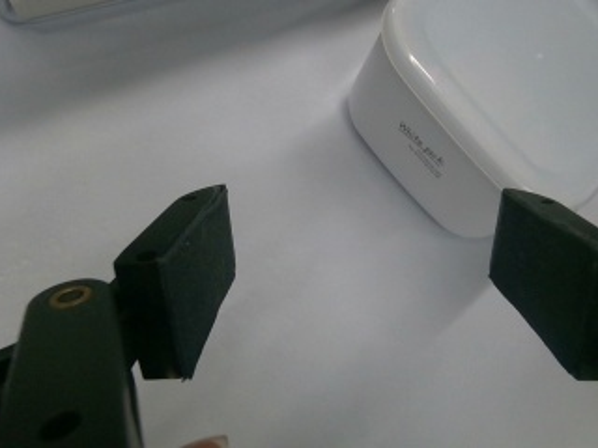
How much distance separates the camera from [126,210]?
0.170 m

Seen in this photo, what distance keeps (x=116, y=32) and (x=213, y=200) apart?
0.143 metres

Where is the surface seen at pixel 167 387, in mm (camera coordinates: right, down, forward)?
(-48, 60, 153)

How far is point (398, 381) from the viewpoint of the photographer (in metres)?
0.173

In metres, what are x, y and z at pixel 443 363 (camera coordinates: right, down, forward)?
(0.067, 0.064, 0.181)

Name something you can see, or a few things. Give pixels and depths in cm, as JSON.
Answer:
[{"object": "container", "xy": [503, 103], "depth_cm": 15.1}]

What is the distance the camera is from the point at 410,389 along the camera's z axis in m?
0.173

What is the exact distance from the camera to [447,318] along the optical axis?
0.188m

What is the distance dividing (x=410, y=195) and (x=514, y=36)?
0.084 metres

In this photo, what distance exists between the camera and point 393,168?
198 millimetres

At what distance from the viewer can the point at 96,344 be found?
0.209 feet

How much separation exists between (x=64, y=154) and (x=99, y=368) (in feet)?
0.456

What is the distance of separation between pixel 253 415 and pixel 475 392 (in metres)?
0.102

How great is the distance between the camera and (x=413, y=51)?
0.147 metres

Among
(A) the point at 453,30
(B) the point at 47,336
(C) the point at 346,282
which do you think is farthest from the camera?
(C) the point at 346,282

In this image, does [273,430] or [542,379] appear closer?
[273,430]

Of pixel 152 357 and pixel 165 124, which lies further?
pixel 165 124

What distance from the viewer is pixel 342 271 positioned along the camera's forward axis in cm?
18.3
